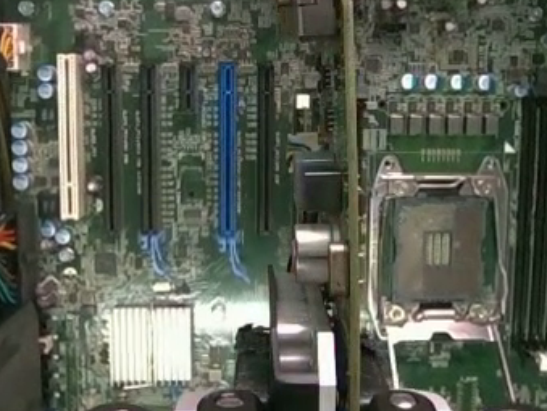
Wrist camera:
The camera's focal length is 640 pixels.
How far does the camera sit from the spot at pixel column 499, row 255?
About 35.3 centimetres.
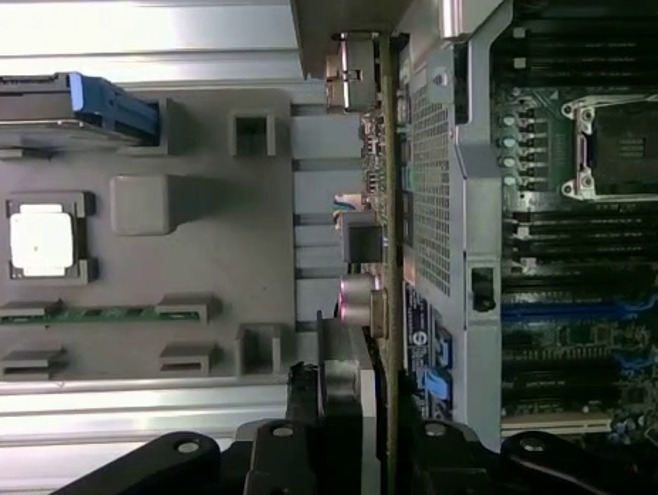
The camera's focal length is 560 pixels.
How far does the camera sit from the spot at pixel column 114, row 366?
About 41.4 centimetres.
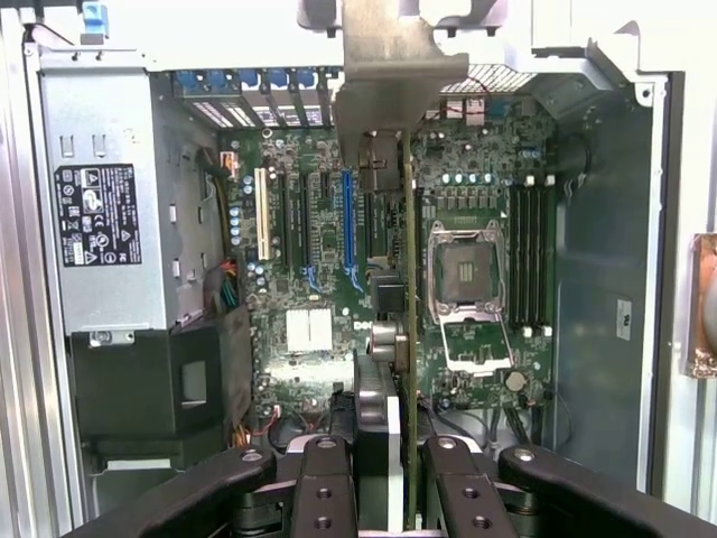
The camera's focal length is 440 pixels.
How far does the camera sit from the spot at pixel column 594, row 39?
About 28.8 centimetres.
